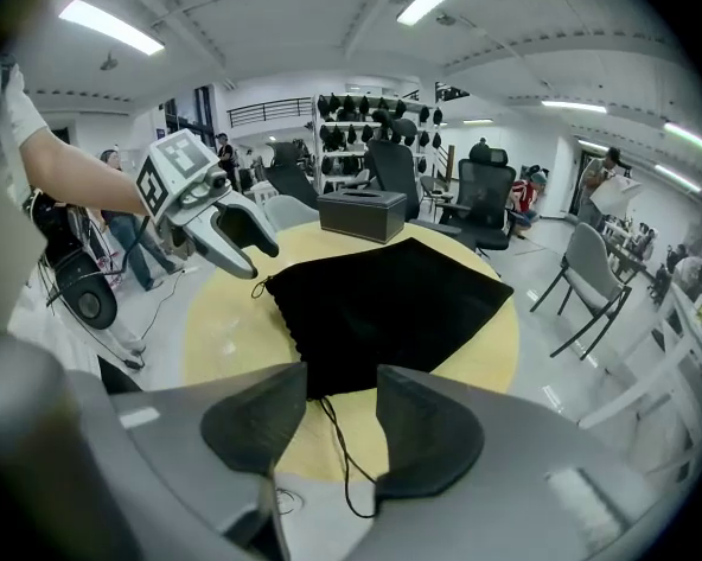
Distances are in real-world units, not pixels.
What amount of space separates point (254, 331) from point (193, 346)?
0.319ft

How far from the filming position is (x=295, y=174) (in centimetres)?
118.0

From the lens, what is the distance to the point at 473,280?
11.02 inches

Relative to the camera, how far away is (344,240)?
43.5 cm

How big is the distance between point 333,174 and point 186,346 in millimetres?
2804

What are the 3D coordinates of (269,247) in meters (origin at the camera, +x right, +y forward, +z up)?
(-0.113, 0.232, 0.046)

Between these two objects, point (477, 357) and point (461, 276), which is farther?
point (461, 276)

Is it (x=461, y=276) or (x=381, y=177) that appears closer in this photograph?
(x=461, y=276)

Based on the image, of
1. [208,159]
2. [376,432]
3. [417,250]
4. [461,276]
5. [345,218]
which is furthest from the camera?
[345,218]

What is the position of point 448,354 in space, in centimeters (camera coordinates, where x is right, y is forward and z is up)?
(11.0, 18.1, -8.3)

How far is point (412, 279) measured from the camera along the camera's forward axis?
29.4cm

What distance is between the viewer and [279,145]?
103.3 centimetres

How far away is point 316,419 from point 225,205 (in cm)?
26.6

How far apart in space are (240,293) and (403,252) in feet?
1.069

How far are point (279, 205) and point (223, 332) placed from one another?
659 mm

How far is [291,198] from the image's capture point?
0.789 meters

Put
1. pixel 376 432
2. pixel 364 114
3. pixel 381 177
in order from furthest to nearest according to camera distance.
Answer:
pixel 364 114, pixel 381 177, pixel 376 432

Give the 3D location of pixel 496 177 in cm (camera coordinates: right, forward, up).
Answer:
(126.7, 117.8, 88.1)

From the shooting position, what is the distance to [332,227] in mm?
467

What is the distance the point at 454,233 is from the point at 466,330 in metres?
0.606

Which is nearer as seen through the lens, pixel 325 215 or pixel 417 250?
pixel 417 250

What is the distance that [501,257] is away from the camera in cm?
175.8

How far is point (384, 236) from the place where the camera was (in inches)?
15.44
